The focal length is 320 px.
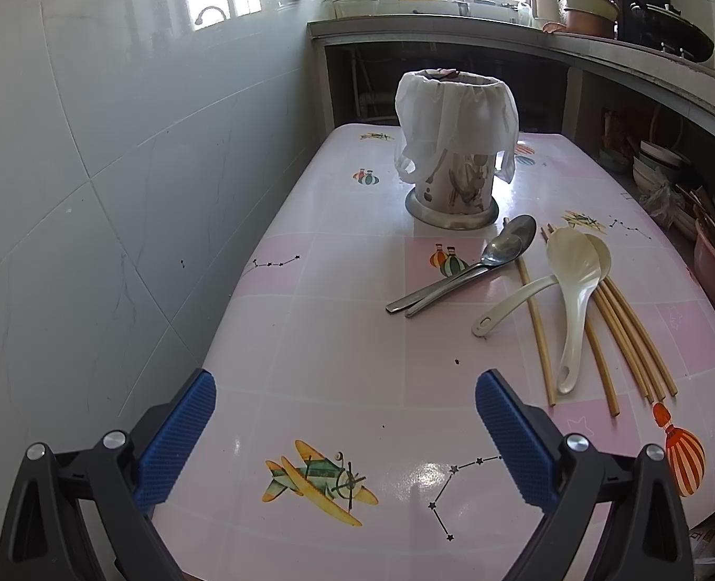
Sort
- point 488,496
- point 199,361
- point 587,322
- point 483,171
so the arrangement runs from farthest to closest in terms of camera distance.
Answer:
point 199,361, point 483,171, point 587,322, point 488,496

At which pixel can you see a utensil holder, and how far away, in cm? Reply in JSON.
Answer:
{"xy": [455, 153], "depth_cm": 27.7}

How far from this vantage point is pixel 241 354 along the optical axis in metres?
0.249

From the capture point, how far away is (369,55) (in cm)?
135.6

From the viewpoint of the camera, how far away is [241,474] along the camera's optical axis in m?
0.176

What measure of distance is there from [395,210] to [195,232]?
40.4 centimetres

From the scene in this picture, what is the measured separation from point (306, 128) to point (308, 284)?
0.989m

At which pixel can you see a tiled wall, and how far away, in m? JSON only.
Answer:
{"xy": [79, 195], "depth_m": 0.294}

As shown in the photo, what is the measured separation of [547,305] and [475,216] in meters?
0.138

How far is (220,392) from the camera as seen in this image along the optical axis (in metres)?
0.224

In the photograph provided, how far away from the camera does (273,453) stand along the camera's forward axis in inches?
7.41

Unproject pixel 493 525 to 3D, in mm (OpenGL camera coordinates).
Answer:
(84, -142, -145)

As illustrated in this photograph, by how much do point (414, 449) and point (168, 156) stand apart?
1.843ft

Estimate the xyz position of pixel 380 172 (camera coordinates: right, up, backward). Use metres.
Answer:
(0.036, 0.181, -0.474)

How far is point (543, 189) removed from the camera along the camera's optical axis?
0.421 metres

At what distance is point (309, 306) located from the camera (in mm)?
284

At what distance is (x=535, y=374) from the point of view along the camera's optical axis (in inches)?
8.52

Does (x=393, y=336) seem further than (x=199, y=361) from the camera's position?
No

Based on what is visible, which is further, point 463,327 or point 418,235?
point 418,235
